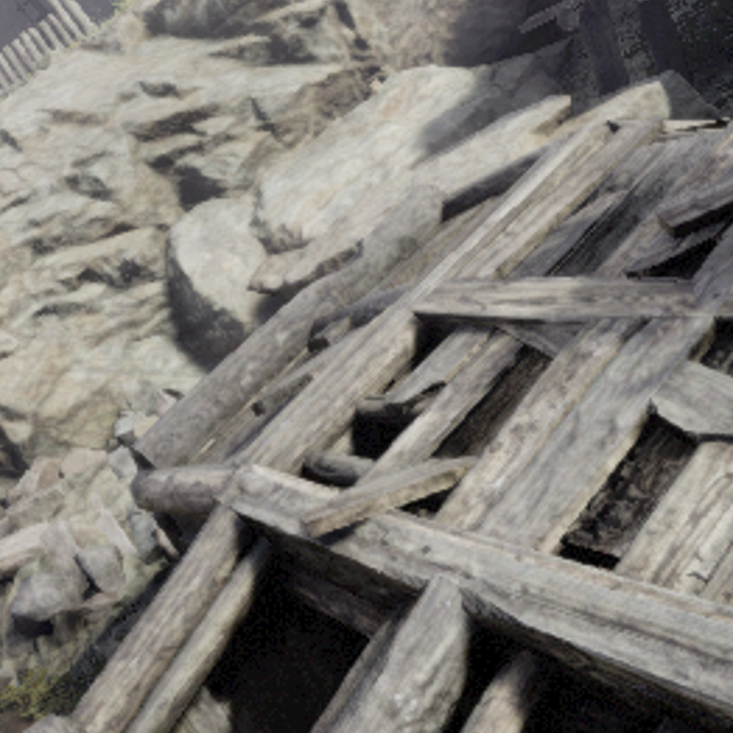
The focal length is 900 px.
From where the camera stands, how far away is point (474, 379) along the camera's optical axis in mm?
6138

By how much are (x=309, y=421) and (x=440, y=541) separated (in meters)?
2.08

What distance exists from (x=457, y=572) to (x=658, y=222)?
3084 mm

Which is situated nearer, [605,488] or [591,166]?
[605,488]

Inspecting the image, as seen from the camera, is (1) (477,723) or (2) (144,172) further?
(2) (144,172)

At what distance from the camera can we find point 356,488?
5.50 meters

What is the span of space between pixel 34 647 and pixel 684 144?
9991mm

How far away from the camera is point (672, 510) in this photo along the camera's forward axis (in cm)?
433

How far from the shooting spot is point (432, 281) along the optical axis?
7.41m

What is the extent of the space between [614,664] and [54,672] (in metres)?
9.78

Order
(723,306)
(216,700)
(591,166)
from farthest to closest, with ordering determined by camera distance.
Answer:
(591,166)
(216,700)
(723,306)

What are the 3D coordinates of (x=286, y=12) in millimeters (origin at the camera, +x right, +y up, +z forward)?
(-1663, 7006, 17591)

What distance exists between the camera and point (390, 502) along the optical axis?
5219 millimetres

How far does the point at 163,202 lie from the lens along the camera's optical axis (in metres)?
16.7

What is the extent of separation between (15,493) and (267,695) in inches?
371

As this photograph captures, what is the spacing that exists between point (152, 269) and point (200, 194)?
73.4 inches

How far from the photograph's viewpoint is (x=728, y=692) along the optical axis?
11.1 ft

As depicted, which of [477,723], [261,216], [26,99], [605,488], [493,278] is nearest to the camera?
[477,723]

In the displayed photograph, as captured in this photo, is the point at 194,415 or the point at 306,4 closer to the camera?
the point at 194,415

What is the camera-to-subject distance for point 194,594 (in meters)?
5.96

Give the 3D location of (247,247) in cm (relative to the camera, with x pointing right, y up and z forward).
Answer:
(-218, 213, 1572)

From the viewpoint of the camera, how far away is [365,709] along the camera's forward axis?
4265 millimetres

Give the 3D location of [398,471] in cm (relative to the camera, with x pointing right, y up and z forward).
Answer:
(16, -64, 561)
